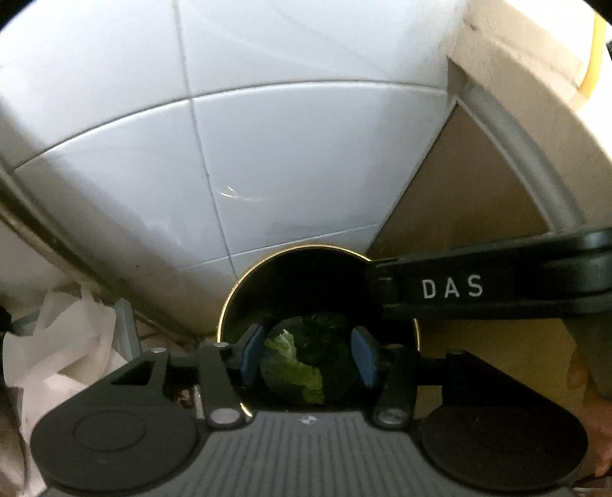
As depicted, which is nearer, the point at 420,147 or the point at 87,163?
the point at 87,163

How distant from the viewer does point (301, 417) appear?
0.196ft

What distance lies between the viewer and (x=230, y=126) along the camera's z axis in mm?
193

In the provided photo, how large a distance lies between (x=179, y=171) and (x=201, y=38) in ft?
0.38

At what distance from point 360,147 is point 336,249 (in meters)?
0.12

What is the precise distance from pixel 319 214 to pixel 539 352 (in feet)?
0.92

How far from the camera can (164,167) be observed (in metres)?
0.20

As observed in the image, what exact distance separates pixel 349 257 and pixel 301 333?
197mm

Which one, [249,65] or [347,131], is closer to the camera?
[249,65]

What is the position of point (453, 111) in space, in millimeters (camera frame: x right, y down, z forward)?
(135, -142, 211)

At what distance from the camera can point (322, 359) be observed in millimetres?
456

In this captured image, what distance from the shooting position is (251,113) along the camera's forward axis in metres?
0.19

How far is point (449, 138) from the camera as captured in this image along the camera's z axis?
0.757 feet

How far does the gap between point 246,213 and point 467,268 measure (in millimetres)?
254

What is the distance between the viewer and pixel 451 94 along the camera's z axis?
0.20 meters

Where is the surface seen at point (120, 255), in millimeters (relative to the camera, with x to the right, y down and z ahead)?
(-218, -10, 281)

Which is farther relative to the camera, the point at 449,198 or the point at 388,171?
the point at 388,171

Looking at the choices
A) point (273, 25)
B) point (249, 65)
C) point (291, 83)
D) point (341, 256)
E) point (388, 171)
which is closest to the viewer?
point (273, 25)

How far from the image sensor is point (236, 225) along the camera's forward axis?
1.024 ft

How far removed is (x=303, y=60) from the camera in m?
0.16

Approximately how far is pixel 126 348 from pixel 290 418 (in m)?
0.30

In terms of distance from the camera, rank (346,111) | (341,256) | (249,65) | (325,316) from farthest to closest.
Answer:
1. (325,316)
2. (341,256)
3. (346,111)
4. (249,65)

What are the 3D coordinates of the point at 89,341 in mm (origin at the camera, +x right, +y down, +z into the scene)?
(-238, 84, 234)
